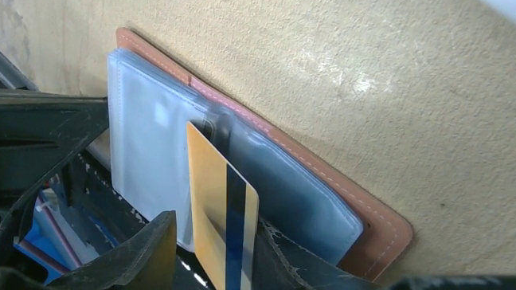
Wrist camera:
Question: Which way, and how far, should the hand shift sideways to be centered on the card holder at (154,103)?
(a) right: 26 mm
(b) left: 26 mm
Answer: (b)

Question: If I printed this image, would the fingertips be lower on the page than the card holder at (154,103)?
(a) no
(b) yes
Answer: (b)

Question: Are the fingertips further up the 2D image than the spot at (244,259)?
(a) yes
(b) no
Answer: (a)

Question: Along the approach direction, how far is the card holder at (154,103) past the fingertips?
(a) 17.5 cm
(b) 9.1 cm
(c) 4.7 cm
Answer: (c)

